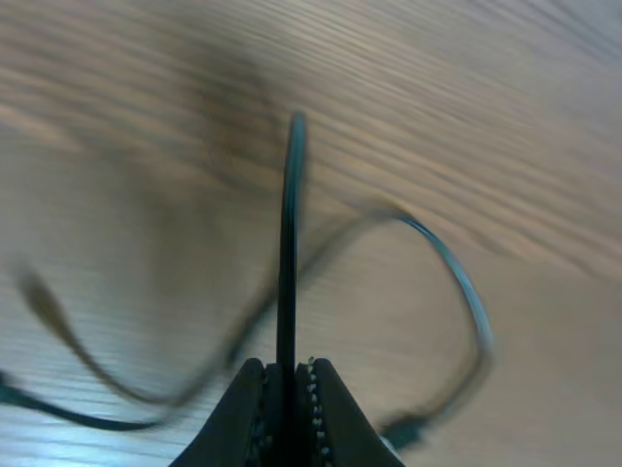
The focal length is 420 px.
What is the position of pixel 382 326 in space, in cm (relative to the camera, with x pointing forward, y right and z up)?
(25.7, 4.3, -5.6)

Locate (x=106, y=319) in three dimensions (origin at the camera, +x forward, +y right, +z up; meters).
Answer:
(0.205, -0.103, -0.043)

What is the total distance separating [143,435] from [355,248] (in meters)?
0.15

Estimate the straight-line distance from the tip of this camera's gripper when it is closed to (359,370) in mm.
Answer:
163

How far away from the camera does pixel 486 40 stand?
328mm

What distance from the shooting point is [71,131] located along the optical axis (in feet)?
0.70

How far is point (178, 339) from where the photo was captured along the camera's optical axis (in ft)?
0.71

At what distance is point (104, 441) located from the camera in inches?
7.71

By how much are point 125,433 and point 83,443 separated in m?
0.02

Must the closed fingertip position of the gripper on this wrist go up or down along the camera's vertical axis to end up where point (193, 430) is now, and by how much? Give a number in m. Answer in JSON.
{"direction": "down", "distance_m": 0.066}

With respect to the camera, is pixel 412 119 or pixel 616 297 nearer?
pixel 412 119

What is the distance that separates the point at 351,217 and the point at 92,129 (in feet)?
0.51

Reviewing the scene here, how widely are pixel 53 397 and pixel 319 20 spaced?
0.27 metres

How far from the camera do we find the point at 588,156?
34.5 cm

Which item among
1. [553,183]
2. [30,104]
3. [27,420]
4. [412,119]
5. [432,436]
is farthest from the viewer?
[553,183]

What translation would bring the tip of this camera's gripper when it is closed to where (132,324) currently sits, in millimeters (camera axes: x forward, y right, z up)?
(114, -85, -13)

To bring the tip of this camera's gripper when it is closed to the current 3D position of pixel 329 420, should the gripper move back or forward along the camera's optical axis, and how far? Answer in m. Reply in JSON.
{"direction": "back", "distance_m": 0.028}

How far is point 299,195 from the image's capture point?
0.25m

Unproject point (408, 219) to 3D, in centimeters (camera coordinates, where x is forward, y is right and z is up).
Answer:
(27.7, 6.3, 0.9)

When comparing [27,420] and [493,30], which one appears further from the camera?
[493,30]

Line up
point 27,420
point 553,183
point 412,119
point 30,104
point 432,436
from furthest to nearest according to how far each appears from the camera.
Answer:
1. point 553,183
2. point 412,119
3. point 432,436
4. point 30,104
5. point 27,420

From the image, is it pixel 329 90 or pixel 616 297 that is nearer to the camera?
pixel 329 90

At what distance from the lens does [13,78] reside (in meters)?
0.21

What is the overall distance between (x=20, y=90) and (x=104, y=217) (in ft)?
0.26

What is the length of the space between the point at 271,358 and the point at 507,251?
0.18 metres

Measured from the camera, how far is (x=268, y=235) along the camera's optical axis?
24.2cm

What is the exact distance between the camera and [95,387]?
198 millimetres
